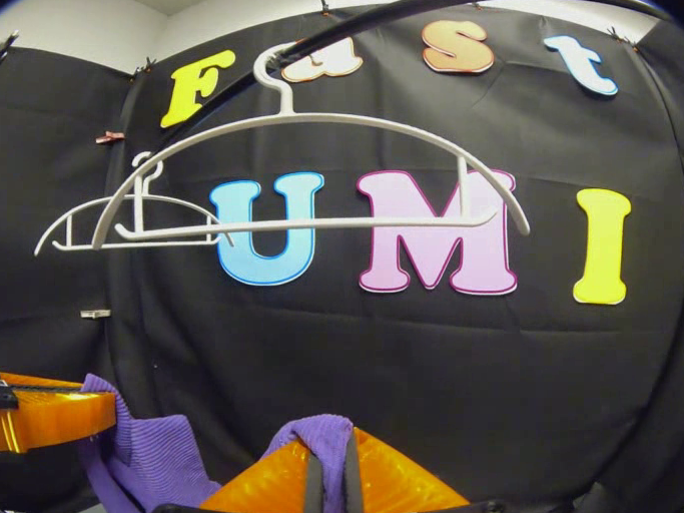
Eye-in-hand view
The point at 366,392 is less than 1400 millimetres from camera, true? Answer: yes
Say the depth of the point at 391,51. Answer: 679 millimetres
If I drew a straight line from the point at 235,172 to the point at 544,436, how long would it be? Answer: 1121 millimetres
is the point at 96,172 closer than 2000 millimetres to the camera Answer: yes
For the point at 444,271 and the point at 235,172, whose distance to the camera is larger? Answer: the point at 235,172
Using depth, how far is the point at 391,51 from the point at 444,271? Answer: 658 millimetres
Estimate the distance between the camera and the point at 544,436. Answer: 573 millimetres
